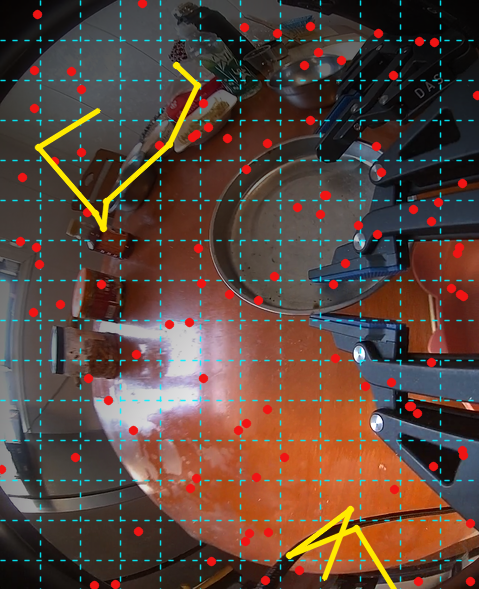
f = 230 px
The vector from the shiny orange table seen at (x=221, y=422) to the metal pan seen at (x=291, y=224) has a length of 21 centimetres.
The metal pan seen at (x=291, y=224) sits 15 centimetres from the camera.
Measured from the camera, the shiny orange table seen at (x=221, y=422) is 22 centimetres away.
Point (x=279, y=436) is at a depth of 18 centimetres.
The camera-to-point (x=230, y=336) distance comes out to 24 centimetres.
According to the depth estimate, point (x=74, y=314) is 34 centimetres from the camera.
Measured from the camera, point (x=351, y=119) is 10 centimetres away.
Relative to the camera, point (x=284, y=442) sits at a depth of 18 centimetres.
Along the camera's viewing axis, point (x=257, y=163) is 16 centimetres out.
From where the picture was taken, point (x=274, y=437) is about 18 centimetres away.
